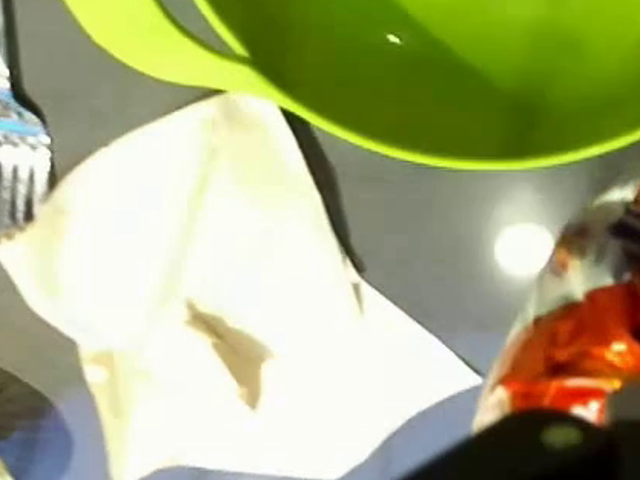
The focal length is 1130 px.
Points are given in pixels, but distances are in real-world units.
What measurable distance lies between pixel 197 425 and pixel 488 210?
0.627 feet

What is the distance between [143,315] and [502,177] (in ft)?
0.57

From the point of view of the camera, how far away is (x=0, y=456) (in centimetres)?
64.8

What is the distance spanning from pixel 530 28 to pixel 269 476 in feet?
1.13

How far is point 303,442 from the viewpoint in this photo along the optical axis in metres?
0.62

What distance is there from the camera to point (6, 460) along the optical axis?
0.65 metres

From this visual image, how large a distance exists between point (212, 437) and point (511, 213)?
8.28 inches

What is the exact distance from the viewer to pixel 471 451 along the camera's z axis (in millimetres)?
115

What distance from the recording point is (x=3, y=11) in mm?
451

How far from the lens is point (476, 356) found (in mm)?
567

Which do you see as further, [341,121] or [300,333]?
[300,333]

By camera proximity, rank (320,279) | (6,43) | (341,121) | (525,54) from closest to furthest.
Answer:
(341,121), (525,54), (6,43), (320,279)

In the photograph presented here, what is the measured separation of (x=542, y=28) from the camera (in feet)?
1.30

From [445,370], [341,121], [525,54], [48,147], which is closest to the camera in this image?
[341,121]

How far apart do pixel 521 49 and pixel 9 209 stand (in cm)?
23.8

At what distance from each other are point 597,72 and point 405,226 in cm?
14.9

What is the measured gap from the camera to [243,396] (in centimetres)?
55.8

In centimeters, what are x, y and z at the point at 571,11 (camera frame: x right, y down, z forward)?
(8.9, -8.2, 39.2)

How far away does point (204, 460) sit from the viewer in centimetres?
62.8

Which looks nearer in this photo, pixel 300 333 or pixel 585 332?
pixel 585 332

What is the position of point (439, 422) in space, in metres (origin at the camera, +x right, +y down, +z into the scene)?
(0.065, 0.099, 0.610)

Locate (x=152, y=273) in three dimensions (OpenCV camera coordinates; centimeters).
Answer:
(-7.1, 1.5, 51.6)

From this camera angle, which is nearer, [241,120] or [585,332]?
[585,332]
